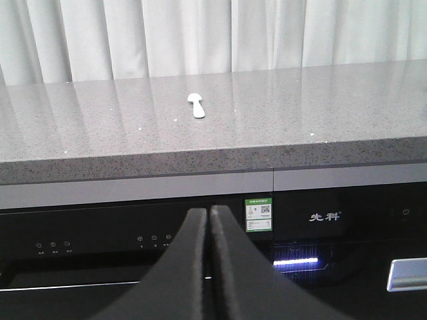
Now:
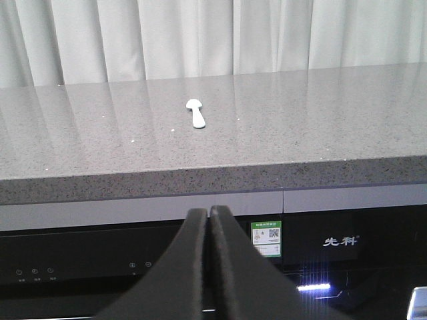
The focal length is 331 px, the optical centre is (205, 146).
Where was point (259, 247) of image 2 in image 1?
[252, 222]
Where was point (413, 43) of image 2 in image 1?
[401, 41]
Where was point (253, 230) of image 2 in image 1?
[247, 206]
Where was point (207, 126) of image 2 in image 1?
[207, 116]
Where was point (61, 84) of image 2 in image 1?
[70, 81]
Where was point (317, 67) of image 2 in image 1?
[310, 64]
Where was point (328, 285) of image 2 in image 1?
[316, 259]
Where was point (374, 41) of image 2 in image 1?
[364, 40]
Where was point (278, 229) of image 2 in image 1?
[269, 205]
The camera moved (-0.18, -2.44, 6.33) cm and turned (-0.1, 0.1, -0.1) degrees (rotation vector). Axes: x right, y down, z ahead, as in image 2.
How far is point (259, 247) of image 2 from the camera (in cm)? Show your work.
In image 1: (252, 222)
Lens distortion: small
With the camera's turn undone = (252, 222) rotated by (0.1, -0.1, 0.1) degrees = (251, 221)
Shift in y = 221 - 247 = -26 px
Pixels from centre = 221 - 146 = 75 px
Depth = (focal length * move down - pixels from centre * move ahead) / shift = (331 * (-2.44) - 75 * 6.33) / (-26) = (-807.64 - 474.75) / (-26) = -1282.39 / (-26) = 49.3 cm
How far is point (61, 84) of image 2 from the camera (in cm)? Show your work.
In image 1: (70, 81)
Lens distortion: small
With the camera's turn undone = (70, 81) rotated by (0.1, -0.1, 0.1) degrees = (69, 80)
Shift in x = 69 - 61 = 8 px, too small to triangulate
Depth by eye ≈ 106.1 cm
